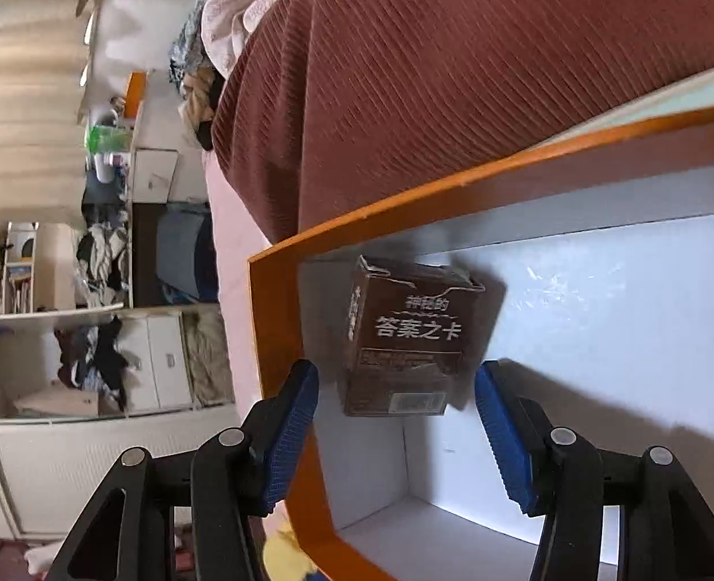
Guess how far pixel 174,86 is from the lens. Measure in inches.
~44 inches
Work out how far pixel 144,297 is from the camera's viewpoint. Measure in inches.
~64 inches
Measure pixel 200,279 to pixel 612,463, straight line. Measure in inches.
~70 inches
how far apart pixel 144,297 and pixel 174,86
Measure in inches.
~42 inches
Please report the distance between the lens and pixel 114,371. Measure in inches.
~56 inches
Is pixel 200,279 at less than 40 inches from the camera? True or false?
false
Need depth of pixel 235,387 from the camera. Measure in inches.
~36 inches
Less than 1.1 inches between the lens and pixel 612,463? True or false?
false
